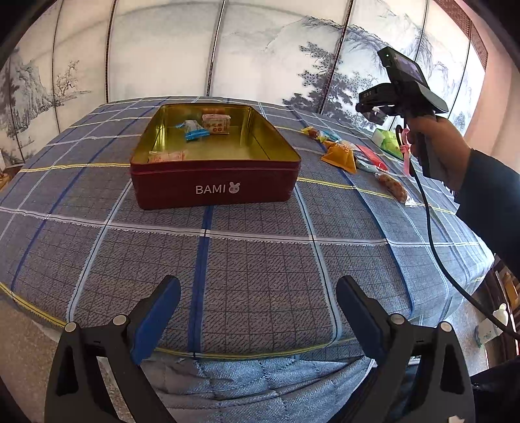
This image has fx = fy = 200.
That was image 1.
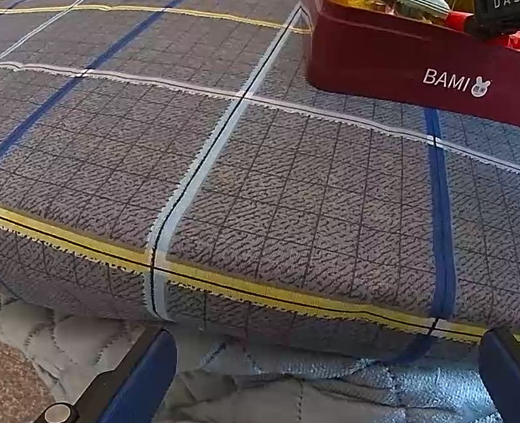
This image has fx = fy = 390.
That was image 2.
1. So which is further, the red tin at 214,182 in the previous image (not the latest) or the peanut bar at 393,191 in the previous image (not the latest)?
the peanut bar
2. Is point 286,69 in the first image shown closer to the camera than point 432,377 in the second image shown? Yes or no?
no
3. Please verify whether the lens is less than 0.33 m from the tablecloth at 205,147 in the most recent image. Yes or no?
yes
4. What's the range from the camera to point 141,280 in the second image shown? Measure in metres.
~0.121 m
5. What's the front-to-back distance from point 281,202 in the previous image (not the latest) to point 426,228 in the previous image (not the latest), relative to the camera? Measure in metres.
~0.038 m
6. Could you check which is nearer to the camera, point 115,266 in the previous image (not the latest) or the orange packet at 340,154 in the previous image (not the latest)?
point 115,266 in the previous image (not the latest)
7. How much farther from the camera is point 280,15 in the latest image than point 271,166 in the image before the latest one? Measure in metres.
0.053 m
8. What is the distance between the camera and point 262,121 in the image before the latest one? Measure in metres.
~0.303 m
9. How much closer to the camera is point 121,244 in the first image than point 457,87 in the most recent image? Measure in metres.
0.030 m
